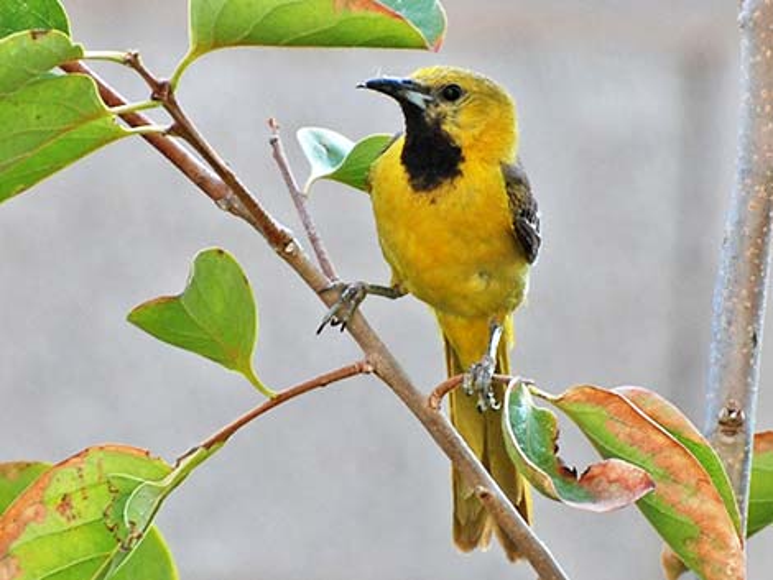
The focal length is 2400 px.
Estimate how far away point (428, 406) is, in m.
0.658
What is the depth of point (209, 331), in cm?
70.1
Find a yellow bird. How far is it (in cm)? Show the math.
Position in the image: (461, 253)
Endpoints: (436, 66), (486, 544)
Apparent size = sqrt((486 - 436)**2 + (544 - 66)**2) = 481 px
Physical size ~ 19.1 cm
Distance = focal length * physical size / apparent size = 2400 * 19.1 / 481 = 95.3 cm
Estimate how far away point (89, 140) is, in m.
0.659
